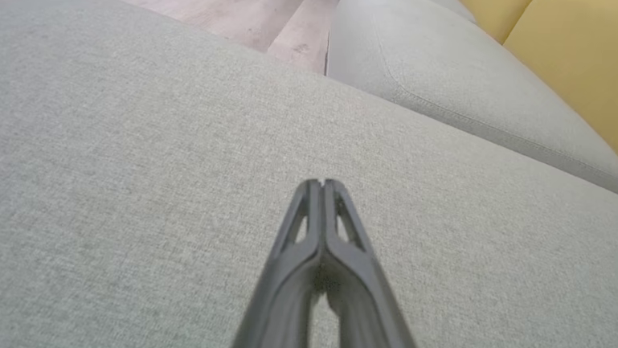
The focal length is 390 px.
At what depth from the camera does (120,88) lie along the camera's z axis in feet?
0.87

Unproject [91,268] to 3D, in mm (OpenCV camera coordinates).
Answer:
(-89, 39, 163)

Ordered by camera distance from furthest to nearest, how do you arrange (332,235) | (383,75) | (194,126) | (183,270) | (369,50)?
(369,50) → (383,75) → (194,126) → (183,270) → (332,235)

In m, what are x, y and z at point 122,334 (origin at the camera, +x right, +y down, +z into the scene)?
(-0.070, 0.060, 0.149)

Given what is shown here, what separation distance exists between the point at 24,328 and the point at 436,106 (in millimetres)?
589

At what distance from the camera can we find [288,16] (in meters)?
1.84

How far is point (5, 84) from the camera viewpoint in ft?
0.76

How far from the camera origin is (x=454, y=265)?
0.24 m

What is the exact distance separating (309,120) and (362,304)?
0.25 metres

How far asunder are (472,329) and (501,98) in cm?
58.8

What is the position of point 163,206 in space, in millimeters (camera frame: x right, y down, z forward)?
(-72, 16, 197)

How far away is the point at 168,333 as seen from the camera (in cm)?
15.5

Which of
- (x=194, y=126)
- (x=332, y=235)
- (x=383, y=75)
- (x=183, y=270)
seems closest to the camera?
(x=332, y=235)

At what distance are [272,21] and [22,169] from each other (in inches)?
64.84

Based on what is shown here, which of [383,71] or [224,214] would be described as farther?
[383,71]

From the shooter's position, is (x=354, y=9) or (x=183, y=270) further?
(x=354, y=9)

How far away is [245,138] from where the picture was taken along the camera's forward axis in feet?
0.87

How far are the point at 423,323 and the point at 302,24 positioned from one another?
71.15 inches

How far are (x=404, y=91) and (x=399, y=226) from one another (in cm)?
42.7

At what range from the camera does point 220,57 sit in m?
0.36

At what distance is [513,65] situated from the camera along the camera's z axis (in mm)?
937

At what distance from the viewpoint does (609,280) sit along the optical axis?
28.1 cm

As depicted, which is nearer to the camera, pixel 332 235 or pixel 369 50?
pixel 332 235
